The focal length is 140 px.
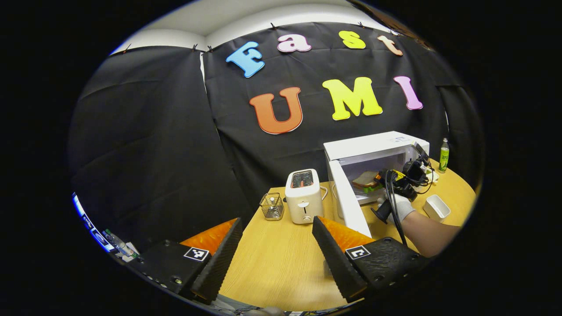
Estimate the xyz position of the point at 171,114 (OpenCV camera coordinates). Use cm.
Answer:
(-55.0, -25.9, 51.5)

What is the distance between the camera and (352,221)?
156 mm

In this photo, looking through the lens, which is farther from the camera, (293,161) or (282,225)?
(293,161)

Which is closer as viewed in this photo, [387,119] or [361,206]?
[361,206]

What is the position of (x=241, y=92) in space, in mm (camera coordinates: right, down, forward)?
(-232, -459, 729)

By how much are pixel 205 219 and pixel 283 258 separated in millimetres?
540

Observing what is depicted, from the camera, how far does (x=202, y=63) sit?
0.637m

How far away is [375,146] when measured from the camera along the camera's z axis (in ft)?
1.345

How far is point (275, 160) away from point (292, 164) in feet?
0.317

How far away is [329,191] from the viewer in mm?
627

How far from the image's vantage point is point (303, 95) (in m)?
0.708

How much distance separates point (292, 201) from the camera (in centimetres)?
42.1

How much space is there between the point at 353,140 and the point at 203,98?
83.7 centimetres

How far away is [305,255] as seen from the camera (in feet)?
1.032

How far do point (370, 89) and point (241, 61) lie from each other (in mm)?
839

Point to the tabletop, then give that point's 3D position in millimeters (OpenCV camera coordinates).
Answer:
(272,258), at (-23, 337, 323)

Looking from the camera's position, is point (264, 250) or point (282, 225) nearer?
point (264, 250)

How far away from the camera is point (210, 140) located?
703 millimetres
